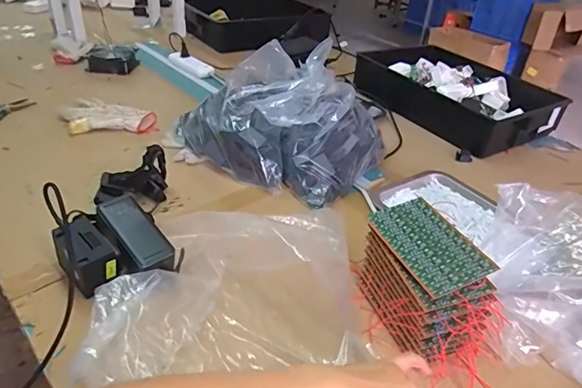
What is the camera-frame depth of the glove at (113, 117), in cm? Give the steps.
Opposite edges: (59, 116), (156, 114)
True span parallel to the image plane ≈ 21.3 cm
Span in pixels = √((156 - 59)² + (116 - 114)²) = 97 px
Focal length ≈ 440 px
Distance from the camera = focal length × true span / span in pixels = 440 × 21.3 / 97 = 96.6 cm
